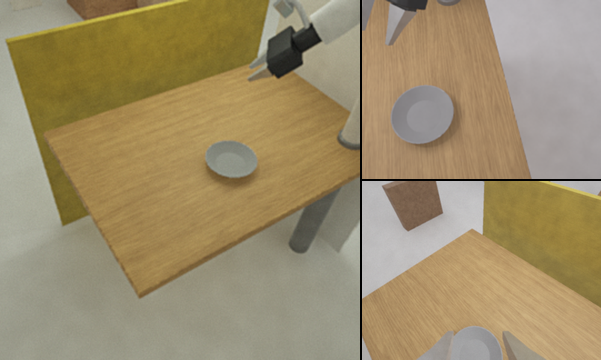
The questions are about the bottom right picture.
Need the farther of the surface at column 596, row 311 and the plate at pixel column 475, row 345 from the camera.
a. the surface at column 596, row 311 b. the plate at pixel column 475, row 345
a

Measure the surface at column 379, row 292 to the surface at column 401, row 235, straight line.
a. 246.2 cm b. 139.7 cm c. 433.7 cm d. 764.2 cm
b

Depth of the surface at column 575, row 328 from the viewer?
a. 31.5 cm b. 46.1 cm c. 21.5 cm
b

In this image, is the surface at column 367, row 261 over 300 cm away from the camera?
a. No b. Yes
a

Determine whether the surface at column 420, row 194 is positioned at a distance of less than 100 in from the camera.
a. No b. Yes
b

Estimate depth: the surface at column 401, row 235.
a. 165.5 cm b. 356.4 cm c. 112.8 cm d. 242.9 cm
a

